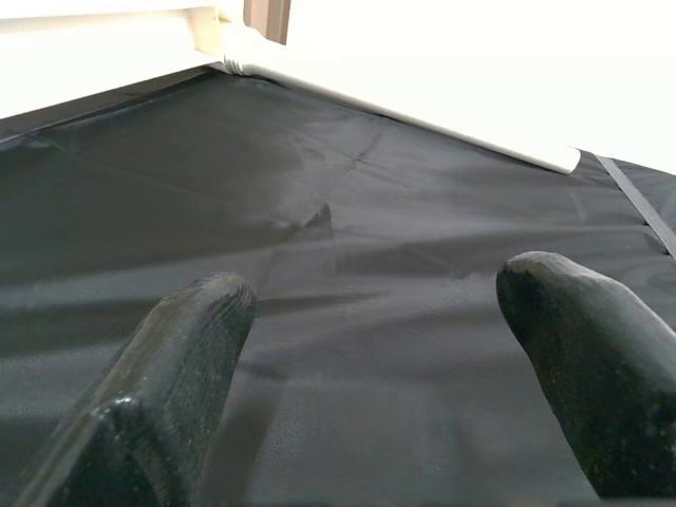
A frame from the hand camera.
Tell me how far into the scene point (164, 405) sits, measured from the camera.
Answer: Approximately 60mm.
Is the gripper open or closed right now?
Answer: The gripper is open, with a wide gap between its fingers.
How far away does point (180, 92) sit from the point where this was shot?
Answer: Approximately 408mm.
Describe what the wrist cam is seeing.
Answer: Two dark gripper fingers reach out over a wrinkled black sheet, with a white tube and bright white surfaces along the far edges.
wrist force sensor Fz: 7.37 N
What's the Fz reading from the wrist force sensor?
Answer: The wrist force sensor reads 7.37 N on Fz.
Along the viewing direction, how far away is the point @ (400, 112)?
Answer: Approximately 464mm.
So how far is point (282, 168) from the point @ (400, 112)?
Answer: Approximately 201mm.
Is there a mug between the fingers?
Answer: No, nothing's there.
